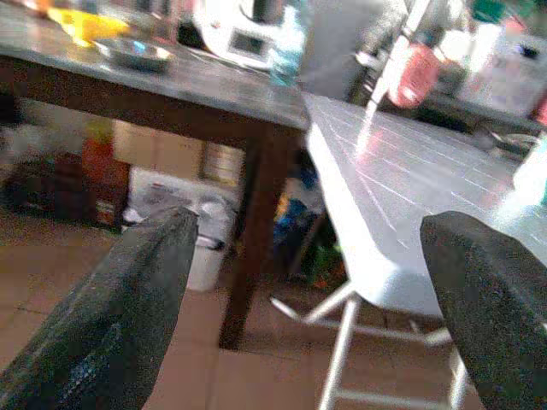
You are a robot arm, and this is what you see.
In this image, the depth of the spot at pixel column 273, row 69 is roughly 921 mm.
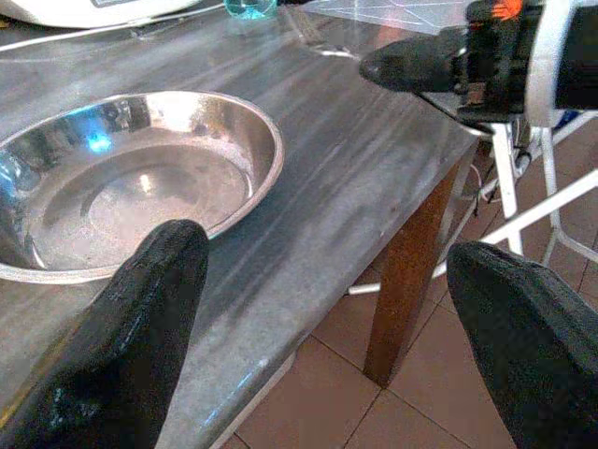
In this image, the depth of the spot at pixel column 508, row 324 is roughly 76 mm.
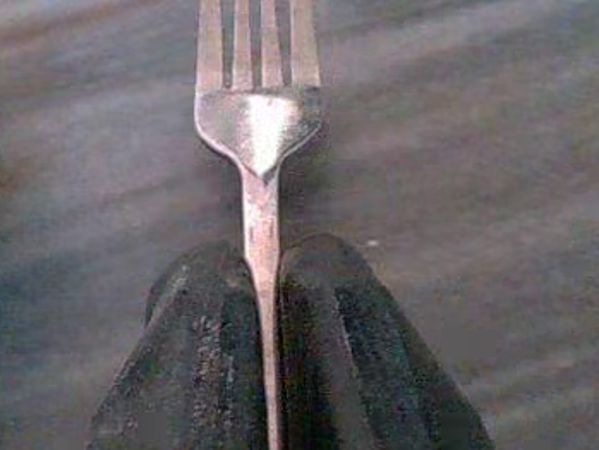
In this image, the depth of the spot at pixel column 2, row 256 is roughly 121 mm.
